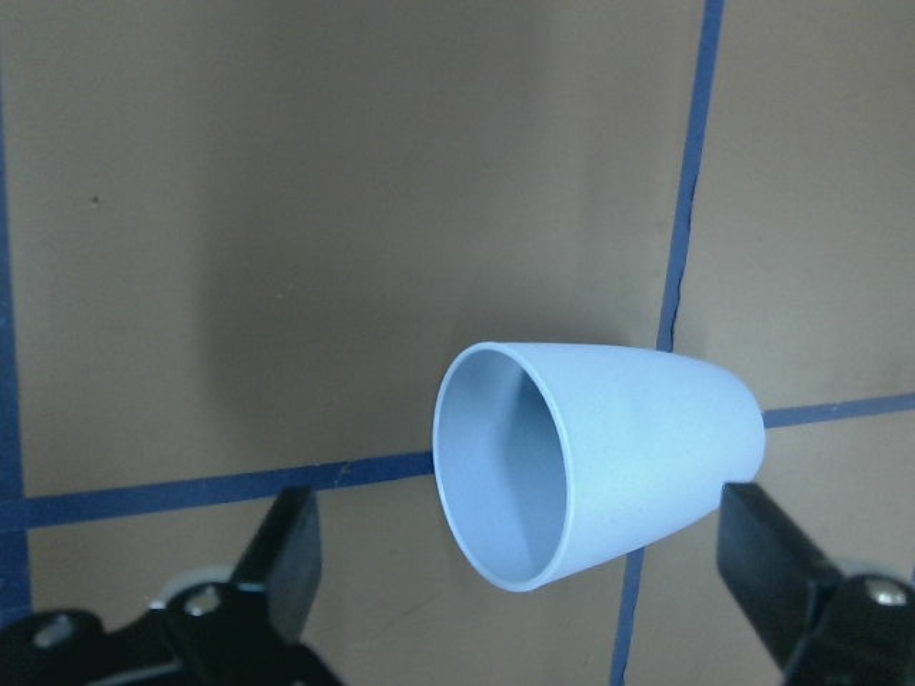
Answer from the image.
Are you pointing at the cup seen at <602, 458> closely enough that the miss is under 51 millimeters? yes
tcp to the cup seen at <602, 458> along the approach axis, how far The cup seen at <602, 458>: 1.2 inches.
